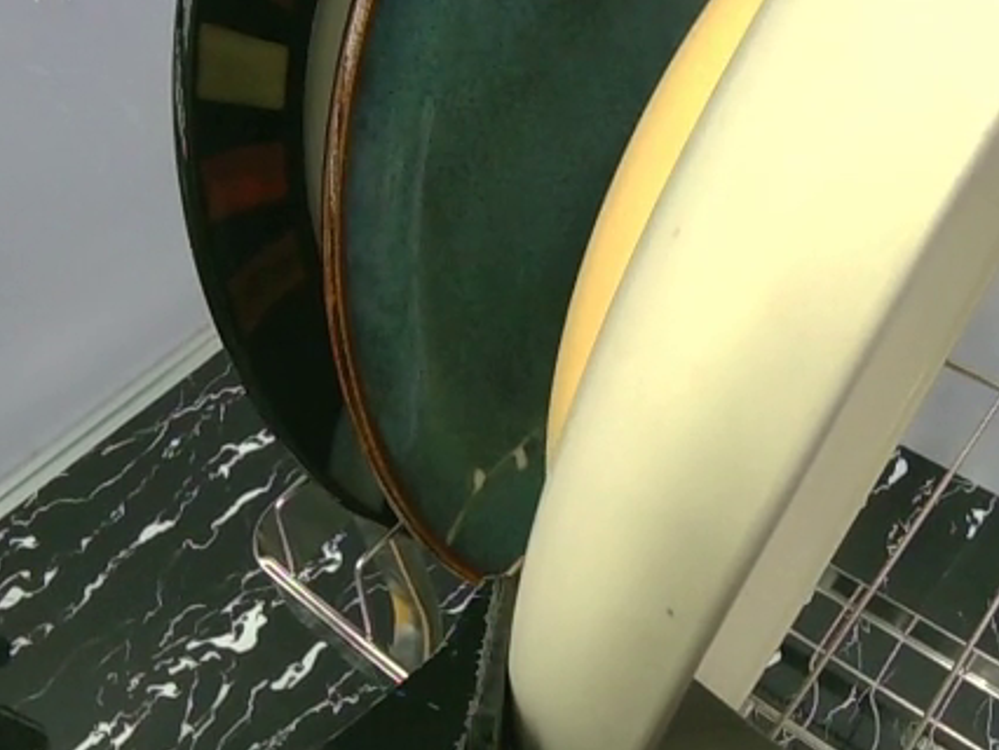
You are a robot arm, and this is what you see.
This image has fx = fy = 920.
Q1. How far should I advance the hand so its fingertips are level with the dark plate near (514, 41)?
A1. 0.093 m.

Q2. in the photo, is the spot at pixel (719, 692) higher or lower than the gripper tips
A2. Lower.

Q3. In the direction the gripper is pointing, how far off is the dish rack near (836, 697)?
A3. 0.170 m.

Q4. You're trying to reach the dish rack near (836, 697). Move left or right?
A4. Right.

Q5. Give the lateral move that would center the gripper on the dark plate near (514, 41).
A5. Left by 0.008 m.

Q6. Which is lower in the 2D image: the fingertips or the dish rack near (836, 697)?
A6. The dish rack near (836, 697).

